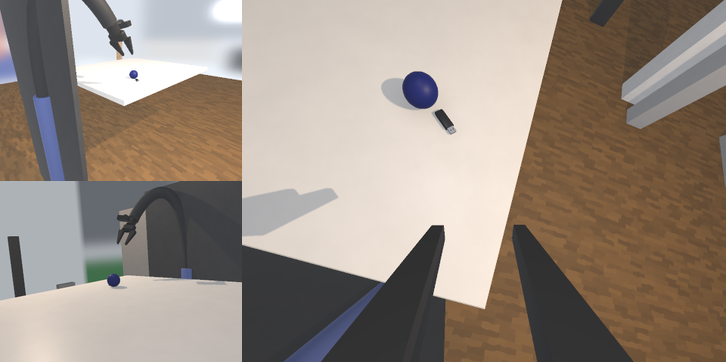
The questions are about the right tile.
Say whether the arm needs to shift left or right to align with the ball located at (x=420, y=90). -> left
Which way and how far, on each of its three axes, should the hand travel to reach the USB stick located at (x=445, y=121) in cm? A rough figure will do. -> left by 6 cm, up by 3 cm, forward by 25 cm
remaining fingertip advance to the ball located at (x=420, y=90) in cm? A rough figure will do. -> 23 cm
